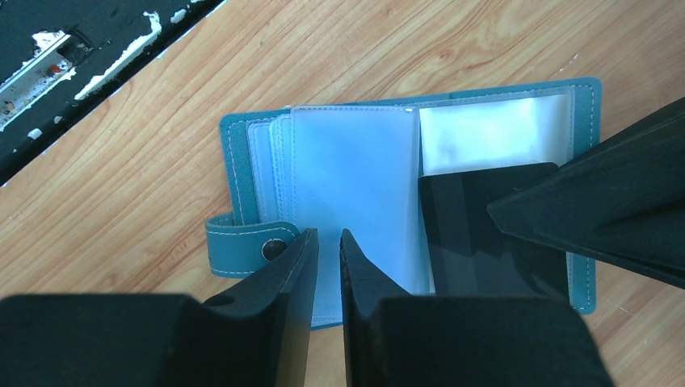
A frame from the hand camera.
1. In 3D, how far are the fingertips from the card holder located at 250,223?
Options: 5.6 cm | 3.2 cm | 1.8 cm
3.2 cm
